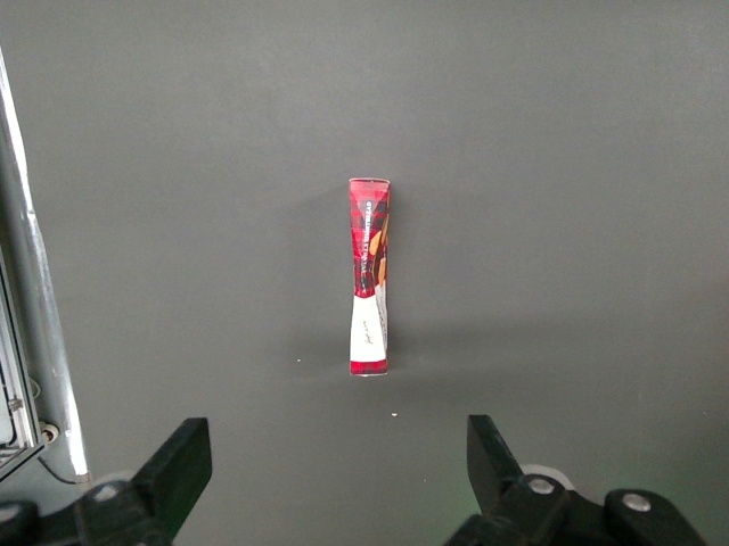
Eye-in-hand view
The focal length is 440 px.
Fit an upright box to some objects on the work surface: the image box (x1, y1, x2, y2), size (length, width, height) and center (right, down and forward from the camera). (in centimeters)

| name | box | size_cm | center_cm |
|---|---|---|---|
| red white stick packet | [350, 179, 390, 375] | [21.0, 4.2, 10.9] | [0.5, 0.1, 51.6] |

